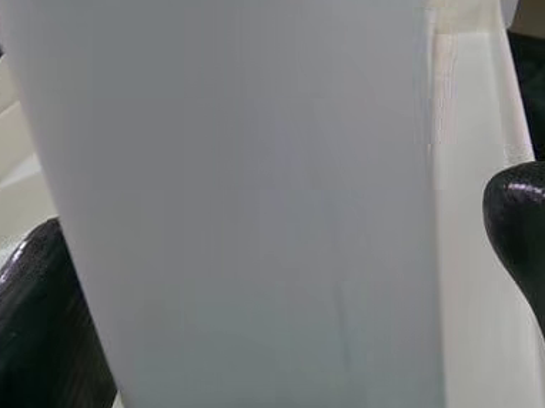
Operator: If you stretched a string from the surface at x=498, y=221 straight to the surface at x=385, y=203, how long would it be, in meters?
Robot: 0.035 metres
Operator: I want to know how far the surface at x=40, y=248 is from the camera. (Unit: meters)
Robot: 0.072 metres
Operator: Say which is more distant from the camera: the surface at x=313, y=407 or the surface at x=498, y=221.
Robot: the surface at x=498, y=221
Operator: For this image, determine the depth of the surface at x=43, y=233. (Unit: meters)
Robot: 0.075 metres
